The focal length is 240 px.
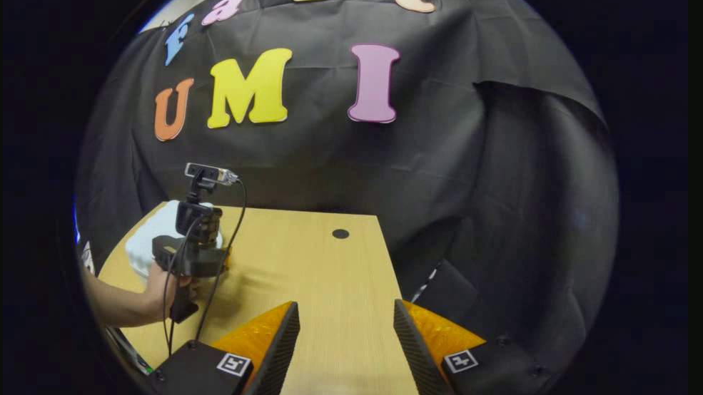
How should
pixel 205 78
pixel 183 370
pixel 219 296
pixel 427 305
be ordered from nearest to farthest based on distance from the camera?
pixel 183 370 → pixel 219 296 → pixel 205 78 → pixel 427 305

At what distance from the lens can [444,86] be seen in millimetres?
746

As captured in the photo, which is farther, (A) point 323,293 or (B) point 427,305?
(B) point 427,305

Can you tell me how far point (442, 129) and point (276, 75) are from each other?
0.643 m

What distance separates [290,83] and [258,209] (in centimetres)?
56.8

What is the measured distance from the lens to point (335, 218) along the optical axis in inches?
34.66

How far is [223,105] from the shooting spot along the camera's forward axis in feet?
2.401

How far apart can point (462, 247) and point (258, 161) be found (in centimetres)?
92.0

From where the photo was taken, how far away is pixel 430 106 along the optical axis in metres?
0.776

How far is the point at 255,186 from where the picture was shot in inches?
34.23

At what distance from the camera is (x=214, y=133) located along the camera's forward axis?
76.4cm

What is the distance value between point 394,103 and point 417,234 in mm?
614

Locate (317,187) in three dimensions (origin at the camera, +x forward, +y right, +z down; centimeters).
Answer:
(88.3, -12.5, -4.4)

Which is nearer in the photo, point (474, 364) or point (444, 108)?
point (474, 364)

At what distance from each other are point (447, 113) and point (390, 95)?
0.223 m

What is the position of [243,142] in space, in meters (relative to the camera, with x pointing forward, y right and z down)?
(0.796, -0.395, -0.245)

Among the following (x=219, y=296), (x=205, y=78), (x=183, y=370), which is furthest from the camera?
(x=205, y=78)

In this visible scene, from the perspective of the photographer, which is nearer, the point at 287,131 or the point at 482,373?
the point at 482,373

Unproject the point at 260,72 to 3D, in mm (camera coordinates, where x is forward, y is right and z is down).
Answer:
(699, -315, -534)

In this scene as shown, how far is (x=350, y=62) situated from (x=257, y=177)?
59.6 centimetres

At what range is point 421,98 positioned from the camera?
0.764m

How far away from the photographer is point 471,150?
84.3 cm

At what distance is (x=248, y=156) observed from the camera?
818 mm
